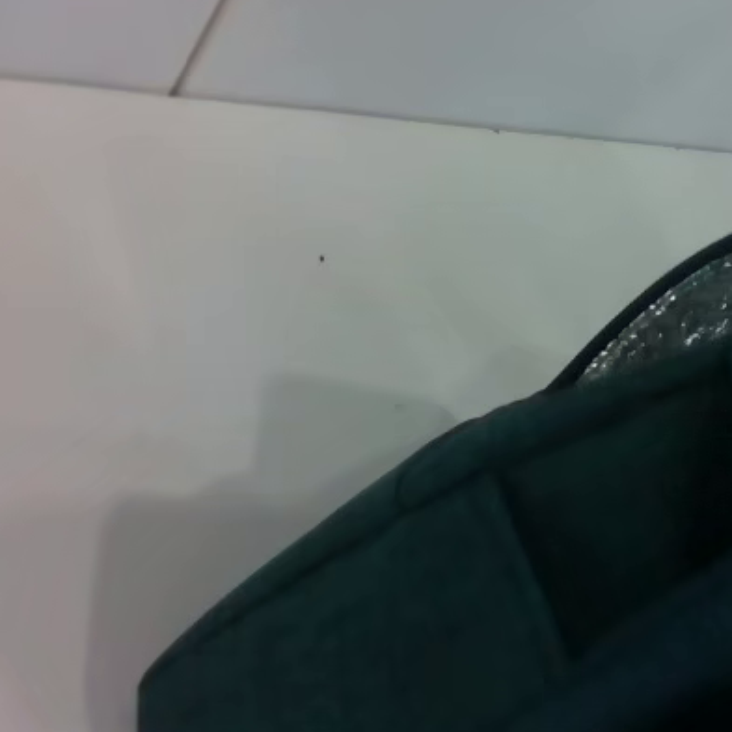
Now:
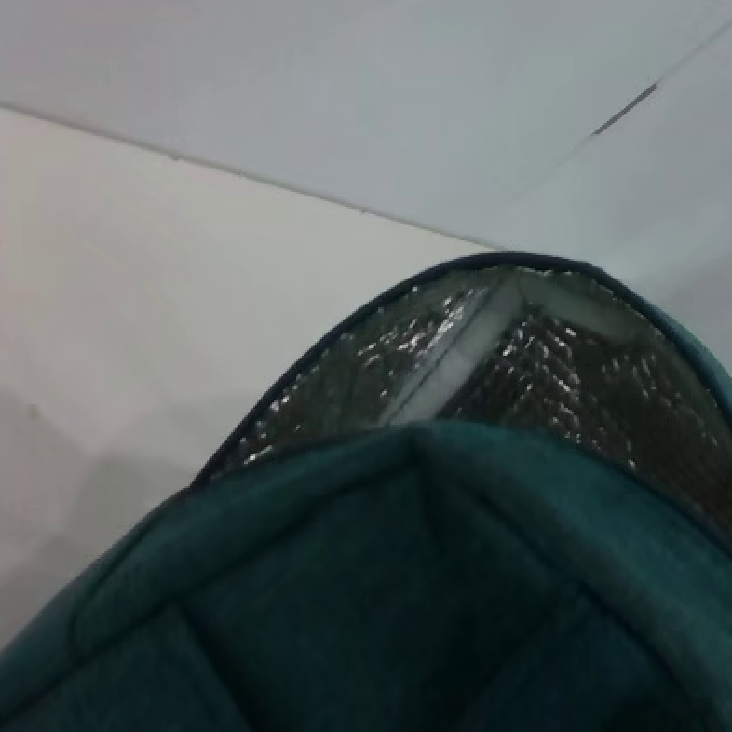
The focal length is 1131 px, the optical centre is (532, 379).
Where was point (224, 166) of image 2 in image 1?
[541, 130]
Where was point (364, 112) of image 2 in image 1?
[672, 54]
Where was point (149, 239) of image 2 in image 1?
[481, 219]
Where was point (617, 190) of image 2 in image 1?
out of view
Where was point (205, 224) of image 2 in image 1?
[529, 193]
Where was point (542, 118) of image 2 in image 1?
out of view
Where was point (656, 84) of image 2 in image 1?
out of view
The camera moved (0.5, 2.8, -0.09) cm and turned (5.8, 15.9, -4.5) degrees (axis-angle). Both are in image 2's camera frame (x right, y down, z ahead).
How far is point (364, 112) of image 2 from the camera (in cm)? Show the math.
Same point in image 1: (672, 54)
Lens distortion: small
Without the rotation = (672, 54) rotated by (-5.8, -15.9, 4.5) degrees = (377, 174)
Shift in y = 174 - 112 = 62 px
Pixels from centre = 174 - 379 = -205 px
Depth = (focal length · move down - pixels from centre · move ahead) / shift = (1131 · 2.8 - (-205) · (-0.09)) / 62 = (3166.8 - 18.45) / 62 = 3148.35 / 62 = 50.8 cm
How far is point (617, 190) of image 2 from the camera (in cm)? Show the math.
Same point in image 1: out of view, so can't triangulate
Depth ≈ 72.3 cm
